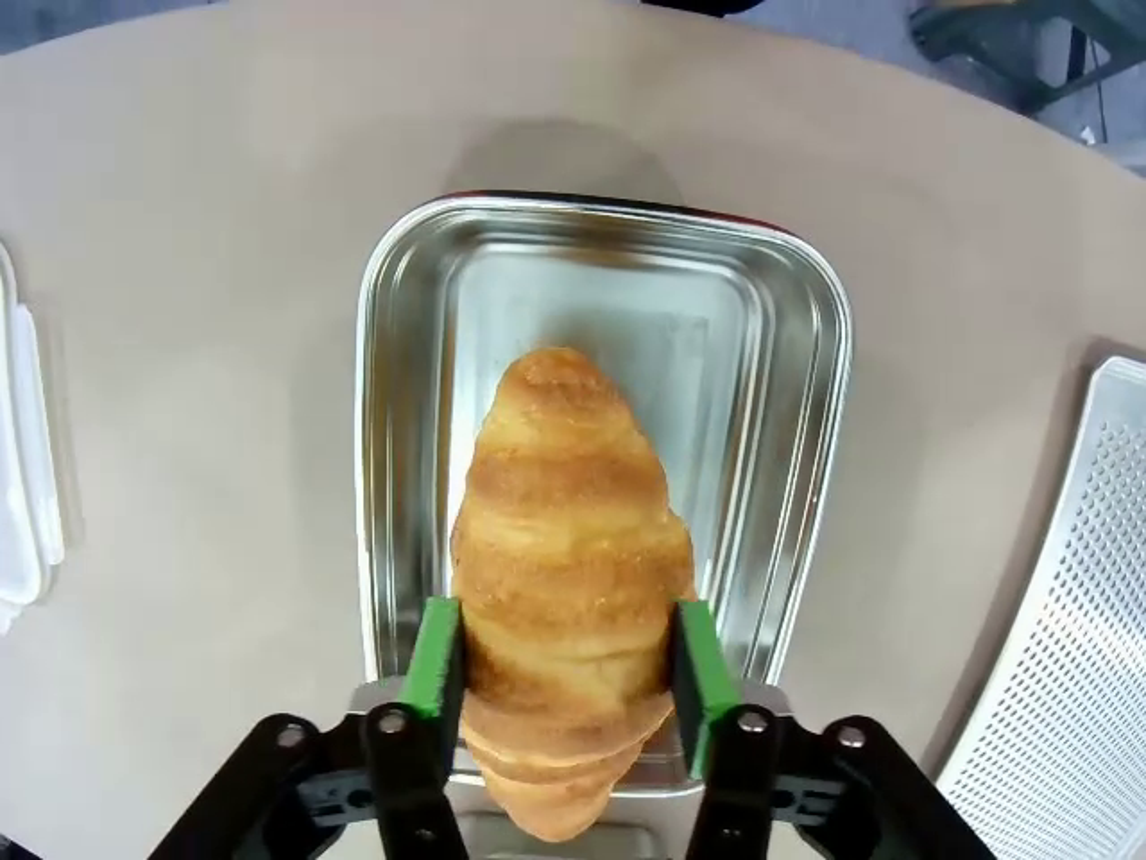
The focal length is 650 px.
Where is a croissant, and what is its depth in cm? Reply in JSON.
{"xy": [568, 565], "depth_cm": 12.1}
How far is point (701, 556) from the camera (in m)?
0.230
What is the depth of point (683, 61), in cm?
18.3
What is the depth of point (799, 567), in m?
0.175
